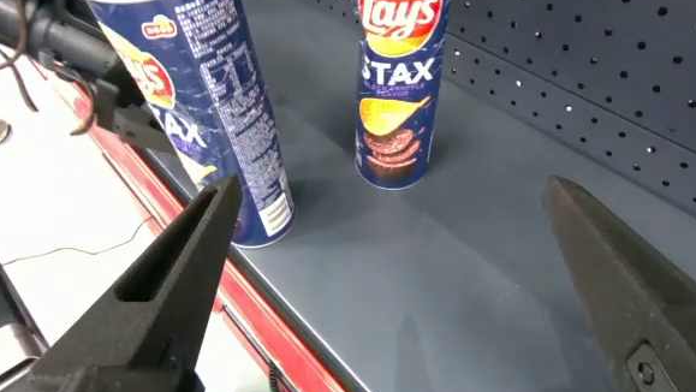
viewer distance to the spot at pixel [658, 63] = 27.1 cm
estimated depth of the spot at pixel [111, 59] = 29.3 cm
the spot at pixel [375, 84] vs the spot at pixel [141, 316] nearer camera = the spot at pixel [141, 316]
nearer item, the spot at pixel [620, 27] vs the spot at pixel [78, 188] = the spot at pixel [620, 27]
